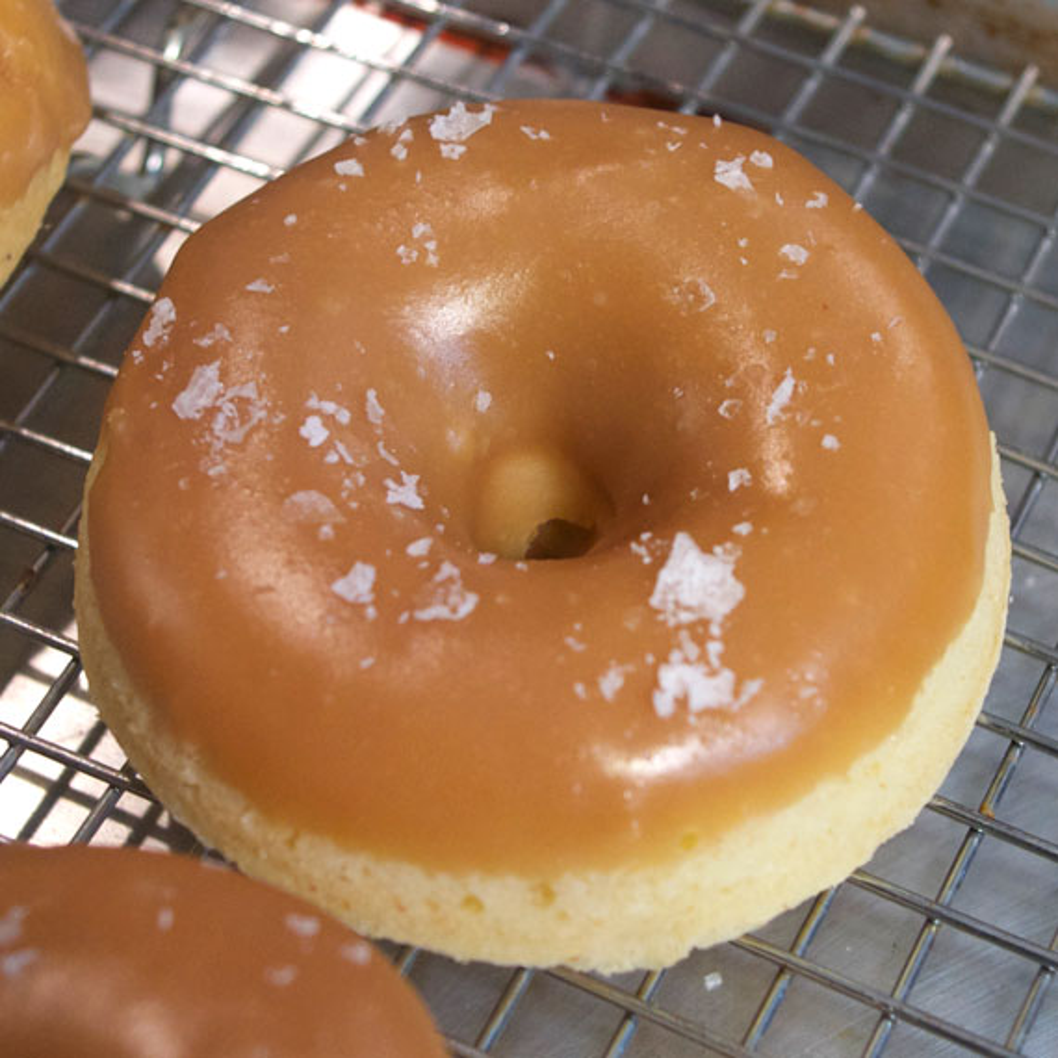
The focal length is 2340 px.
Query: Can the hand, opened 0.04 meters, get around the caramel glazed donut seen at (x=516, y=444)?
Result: No
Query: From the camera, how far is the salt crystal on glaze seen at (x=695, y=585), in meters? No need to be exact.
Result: 0.20 meters
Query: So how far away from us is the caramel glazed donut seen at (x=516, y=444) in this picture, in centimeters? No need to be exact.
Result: 22 centimeters
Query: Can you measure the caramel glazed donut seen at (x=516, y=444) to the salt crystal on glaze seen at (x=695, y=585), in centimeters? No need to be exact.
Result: 3 centimeters
